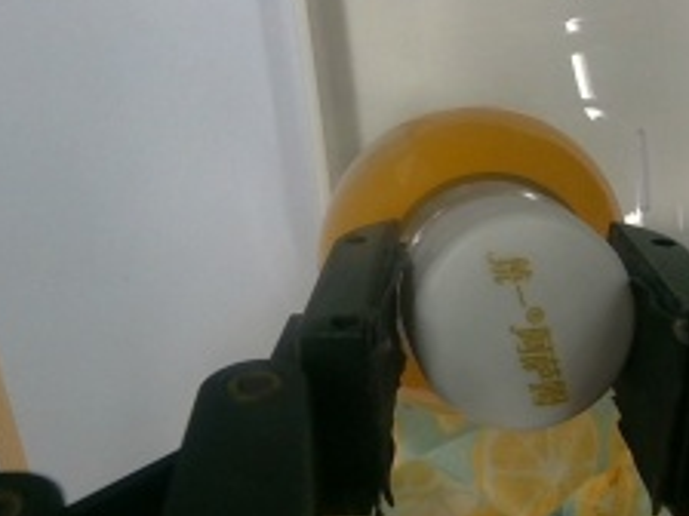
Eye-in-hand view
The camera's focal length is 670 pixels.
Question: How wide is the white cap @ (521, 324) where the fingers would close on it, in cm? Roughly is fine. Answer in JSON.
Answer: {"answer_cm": 3}

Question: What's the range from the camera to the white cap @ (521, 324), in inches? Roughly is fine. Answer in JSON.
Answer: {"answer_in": 4}

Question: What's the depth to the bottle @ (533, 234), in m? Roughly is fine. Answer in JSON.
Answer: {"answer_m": 0.09}

